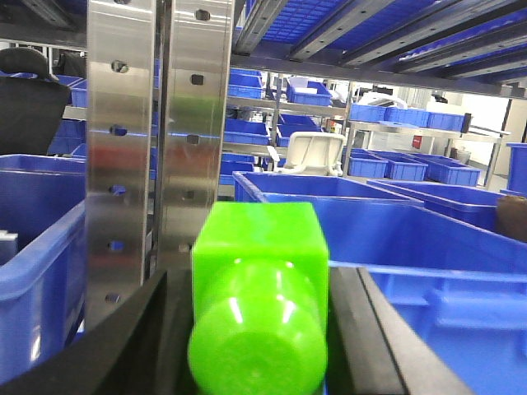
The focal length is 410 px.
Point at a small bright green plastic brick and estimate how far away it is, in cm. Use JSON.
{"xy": [259, 280], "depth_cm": 8.8}
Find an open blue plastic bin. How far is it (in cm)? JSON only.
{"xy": [428, 239], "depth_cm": 71.7}
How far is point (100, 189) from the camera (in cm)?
31.6
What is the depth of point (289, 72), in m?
1.10
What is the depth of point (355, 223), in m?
0.76
